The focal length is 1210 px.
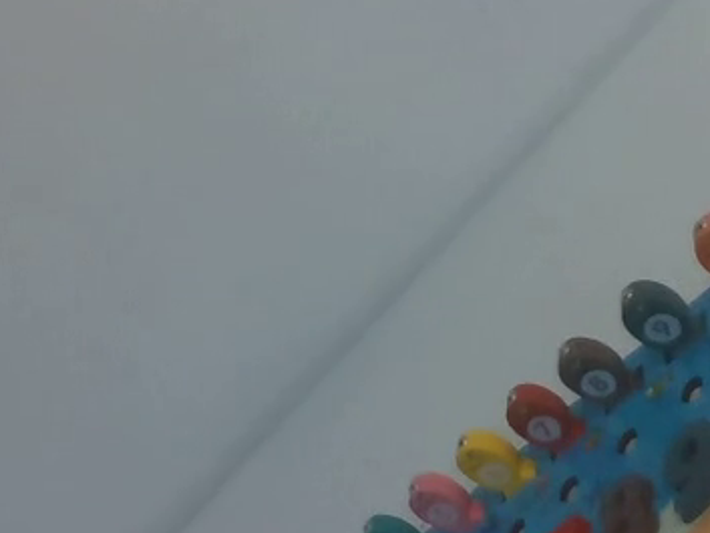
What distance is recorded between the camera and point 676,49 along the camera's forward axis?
681 millimetres

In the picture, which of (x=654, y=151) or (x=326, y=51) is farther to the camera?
(x=326, y=51)

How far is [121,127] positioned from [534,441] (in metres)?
0.35

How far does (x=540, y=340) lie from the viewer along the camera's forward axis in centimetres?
63.1

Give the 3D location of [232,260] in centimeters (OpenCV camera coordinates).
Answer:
(-8.1, -0.4, 81.0)

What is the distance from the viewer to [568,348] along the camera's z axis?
1.650 ft

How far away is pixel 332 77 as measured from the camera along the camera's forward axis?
744 millimetres

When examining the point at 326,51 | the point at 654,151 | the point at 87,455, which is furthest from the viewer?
the point at 87,455

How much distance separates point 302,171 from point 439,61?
11.2 cm

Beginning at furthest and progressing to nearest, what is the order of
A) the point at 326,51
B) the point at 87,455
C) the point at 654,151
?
1. the point at 87,455
2. the point at 326,51
3. the point at 654,151

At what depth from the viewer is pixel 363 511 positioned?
71.2cm

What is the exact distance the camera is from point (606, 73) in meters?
0.74

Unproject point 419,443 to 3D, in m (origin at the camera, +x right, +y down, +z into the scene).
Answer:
(0.037, 0.103, 0.697)

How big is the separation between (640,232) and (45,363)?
1.450ft

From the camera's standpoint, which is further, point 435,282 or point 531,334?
point 435,282

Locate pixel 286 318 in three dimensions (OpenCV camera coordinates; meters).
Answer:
(-0.047, 0.036, 0.835)

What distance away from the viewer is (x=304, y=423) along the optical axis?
0.89 metres

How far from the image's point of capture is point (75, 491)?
0.91 metres

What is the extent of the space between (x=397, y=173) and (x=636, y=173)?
0.608 feet

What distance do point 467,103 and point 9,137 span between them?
280mm

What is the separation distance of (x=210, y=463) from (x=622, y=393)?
18.06 inches

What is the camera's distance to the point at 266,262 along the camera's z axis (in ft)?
2.66

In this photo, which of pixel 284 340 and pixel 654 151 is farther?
pixel 284 340
